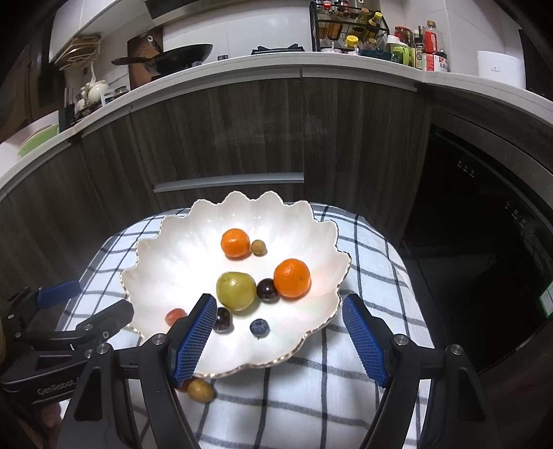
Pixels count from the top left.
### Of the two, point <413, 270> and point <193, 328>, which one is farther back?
point <413, 270>

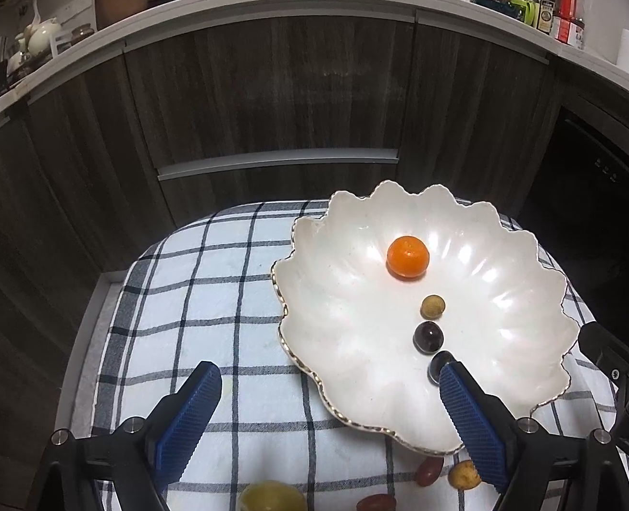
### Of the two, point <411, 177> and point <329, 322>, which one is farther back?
point <411, 177>

